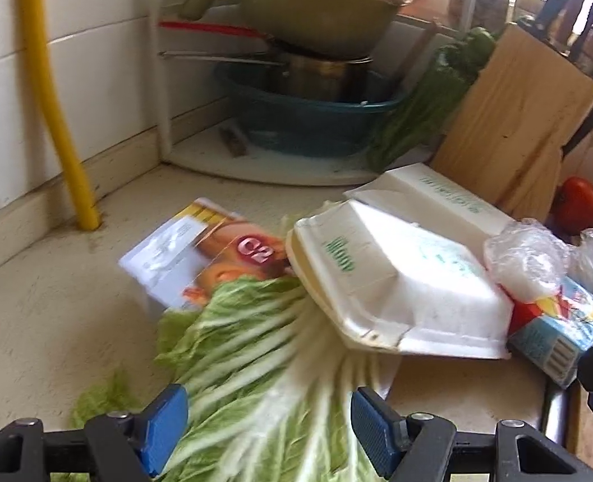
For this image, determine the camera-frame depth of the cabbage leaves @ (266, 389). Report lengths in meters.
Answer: 0.197 meters.
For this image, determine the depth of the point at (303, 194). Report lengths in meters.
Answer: 0.413 meters.
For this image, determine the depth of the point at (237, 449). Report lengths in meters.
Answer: 0.173 meters.
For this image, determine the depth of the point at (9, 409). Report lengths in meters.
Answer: 0.200 meters.
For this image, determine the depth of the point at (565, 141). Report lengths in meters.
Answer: 0.352 meters.
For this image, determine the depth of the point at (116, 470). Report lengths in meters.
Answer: 0.064 meters.
